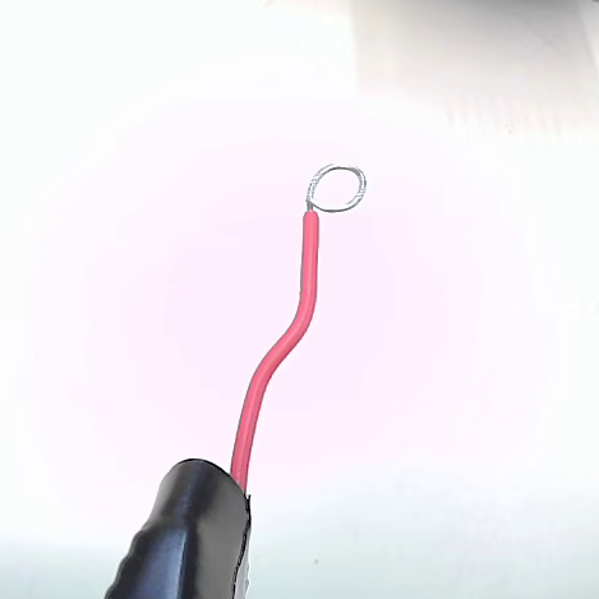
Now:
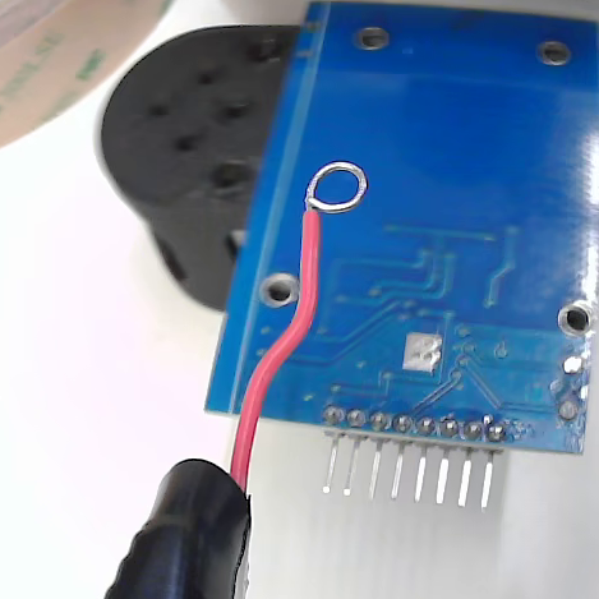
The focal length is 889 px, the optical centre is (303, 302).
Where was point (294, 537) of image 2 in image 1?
[431, 126]
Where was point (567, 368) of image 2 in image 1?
out of view
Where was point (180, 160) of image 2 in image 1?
out of view
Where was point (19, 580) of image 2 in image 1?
[147, 210]
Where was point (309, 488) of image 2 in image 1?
[434, 90]
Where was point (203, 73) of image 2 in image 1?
out of view
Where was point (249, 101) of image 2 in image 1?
out of view
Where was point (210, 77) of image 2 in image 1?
out of view
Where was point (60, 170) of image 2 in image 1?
out of view
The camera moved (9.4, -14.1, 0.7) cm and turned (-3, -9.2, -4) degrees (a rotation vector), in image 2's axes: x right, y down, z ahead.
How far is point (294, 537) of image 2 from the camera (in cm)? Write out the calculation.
Match in image 1: (431, 126)
Lens distortion: too large to triangulate
Depth ≈ 26.5 cm
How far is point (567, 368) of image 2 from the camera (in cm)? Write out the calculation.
Match in image 1: out of view, so can't triangulate
Depth ≈ 19.1 cm
